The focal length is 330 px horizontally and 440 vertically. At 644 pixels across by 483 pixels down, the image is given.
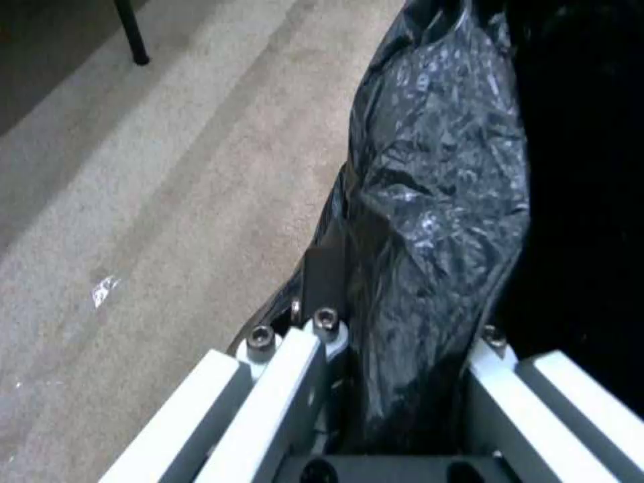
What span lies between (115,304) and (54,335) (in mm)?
72

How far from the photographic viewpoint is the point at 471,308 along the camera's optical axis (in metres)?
0.076

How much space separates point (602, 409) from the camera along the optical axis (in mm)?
69

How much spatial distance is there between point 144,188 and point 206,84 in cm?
21.0

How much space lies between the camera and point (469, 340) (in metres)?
0.077

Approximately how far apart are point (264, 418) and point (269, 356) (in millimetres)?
23

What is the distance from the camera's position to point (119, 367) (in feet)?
1.296

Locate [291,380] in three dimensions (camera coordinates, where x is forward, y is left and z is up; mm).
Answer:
(79, 7, -25)

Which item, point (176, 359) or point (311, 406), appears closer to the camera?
point (311, 406)

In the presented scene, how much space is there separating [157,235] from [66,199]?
0.154m

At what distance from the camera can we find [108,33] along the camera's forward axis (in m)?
0.675

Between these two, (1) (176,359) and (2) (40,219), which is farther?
(2) (40,219)

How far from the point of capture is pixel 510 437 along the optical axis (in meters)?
0.068

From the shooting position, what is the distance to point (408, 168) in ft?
0.306

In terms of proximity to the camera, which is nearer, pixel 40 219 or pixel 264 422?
pixel 264 422

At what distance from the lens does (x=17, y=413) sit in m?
0.366

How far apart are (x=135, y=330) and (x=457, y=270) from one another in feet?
1.441

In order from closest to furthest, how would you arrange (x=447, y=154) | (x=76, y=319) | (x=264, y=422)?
(x=264, y=422) → (x=447, y=154) → (x=76, y=319)

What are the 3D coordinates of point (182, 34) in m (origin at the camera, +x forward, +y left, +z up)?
(0.692, 0.294, 0.329)

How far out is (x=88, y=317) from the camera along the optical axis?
418 millimetres

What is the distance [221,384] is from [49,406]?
42.6 cm

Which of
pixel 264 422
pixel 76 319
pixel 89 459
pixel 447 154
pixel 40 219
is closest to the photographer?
pixel 264 422

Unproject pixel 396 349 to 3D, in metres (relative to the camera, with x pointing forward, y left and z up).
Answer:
(0.080, -0.019, -0.020)
